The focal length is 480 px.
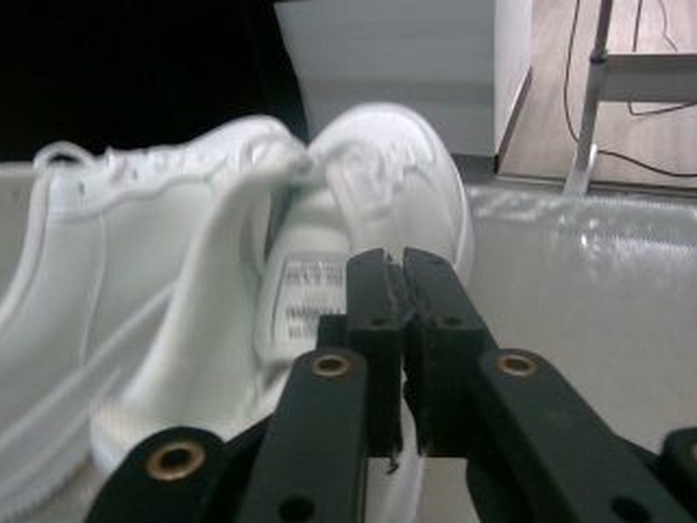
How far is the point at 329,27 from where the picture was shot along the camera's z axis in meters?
1.569

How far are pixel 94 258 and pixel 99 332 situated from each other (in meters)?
0.033

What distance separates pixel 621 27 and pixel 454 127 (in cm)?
95.0

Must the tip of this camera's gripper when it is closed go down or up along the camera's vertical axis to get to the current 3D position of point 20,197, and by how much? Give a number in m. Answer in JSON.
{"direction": "up", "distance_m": 0.036}

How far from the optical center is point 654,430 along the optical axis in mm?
178

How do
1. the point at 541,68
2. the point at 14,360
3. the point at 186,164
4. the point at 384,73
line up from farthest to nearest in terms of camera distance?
1. the point at 541,68
2. the point at 384,73
3. the point at 186,164
4. the point at 14,360

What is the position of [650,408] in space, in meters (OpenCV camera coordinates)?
(0.119, 0.058, 0.184)

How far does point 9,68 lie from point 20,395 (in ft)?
3.685

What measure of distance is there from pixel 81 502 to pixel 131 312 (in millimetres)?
81

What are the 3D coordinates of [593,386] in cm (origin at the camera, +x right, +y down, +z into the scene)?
(10.2, 5.2, 19.5)

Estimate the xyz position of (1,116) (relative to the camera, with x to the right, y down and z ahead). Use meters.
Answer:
(-0.751, -0.314, 1.024)

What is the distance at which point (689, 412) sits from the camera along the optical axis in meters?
0.180

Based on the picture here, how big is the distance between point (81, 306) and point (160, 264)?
0.129 feet

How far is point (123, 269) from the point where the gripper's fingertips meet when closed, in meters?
0.146

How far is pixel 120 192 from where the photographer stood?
20.5 cm

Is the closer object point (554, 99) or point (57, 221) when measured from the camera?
point (57, 221)

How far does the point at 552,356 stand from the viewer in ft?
0.688

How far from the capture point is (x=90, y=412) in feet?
0.675

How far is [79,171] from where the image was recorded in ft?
0.657

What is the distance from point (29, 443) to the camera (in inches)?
7.30

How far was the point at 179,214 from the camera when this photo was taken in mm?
222

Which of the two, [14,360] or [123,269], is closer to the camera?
[14,360]

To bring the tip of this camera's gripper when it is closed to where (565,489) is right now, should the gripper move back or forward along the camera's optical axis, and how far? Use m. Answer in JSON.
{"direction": "back", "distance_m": 0.064}

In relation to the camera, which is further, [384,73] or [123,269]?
[384,73]

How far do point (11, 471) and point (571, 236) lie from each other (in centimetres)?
27.9

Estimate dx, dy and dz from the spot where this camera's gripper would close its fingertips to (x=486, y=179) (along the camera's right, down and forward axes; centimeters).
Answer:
(49.2, -30.4, 160.2)

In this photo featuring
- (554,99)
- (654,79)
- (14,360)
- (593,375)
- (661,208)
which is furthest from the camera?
(554,99)
